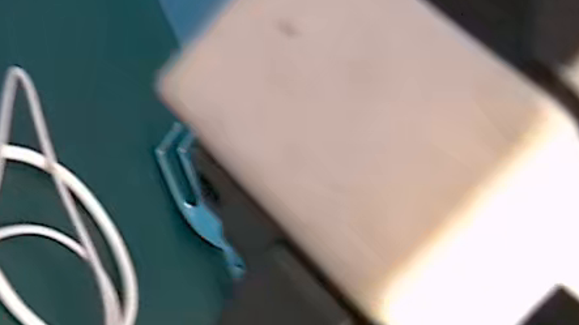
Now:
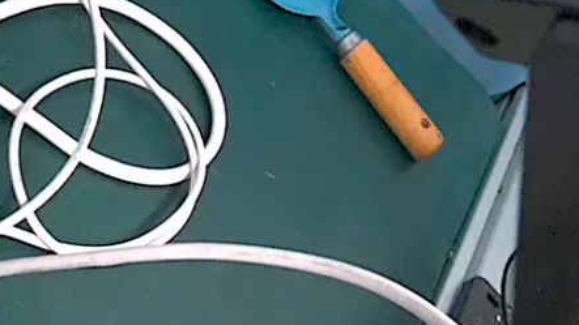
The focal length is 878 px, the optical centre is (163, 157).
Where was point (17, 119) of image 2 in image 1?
out of view
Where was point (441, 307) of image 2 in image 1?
out of view
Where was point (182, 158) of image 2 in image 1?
out of view
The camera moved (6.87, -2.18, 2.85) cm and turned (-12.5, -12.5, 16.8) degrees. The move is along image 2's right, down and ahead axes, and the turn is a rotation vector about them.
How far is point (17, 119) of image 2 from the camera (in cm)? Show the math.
In image 1: out of view, so can't triangulate
Estimated depth ≈ 40.0 cm
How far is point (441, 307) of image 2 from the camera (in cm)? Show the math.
In image 1: out of view, so can't triangulate
Estimated depth ≈ 51.2 cm
